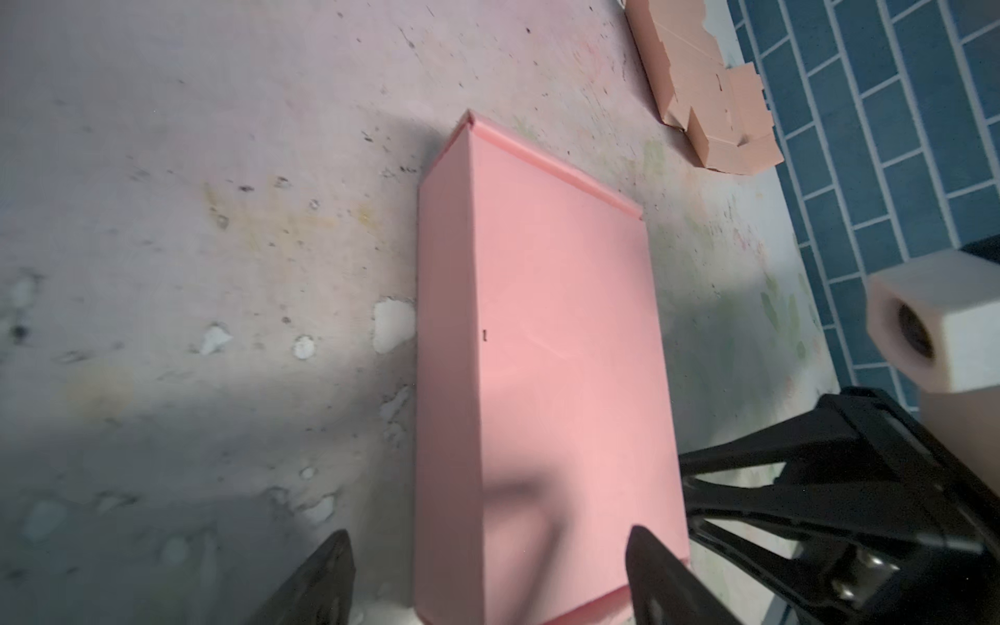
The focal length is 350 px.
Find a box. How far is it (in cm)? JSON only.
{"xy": [552, 352], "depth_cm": 11.8}
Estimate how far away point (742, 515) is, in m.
0.14
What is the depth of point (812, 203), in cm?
54.0
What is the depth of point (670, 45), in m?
0.35
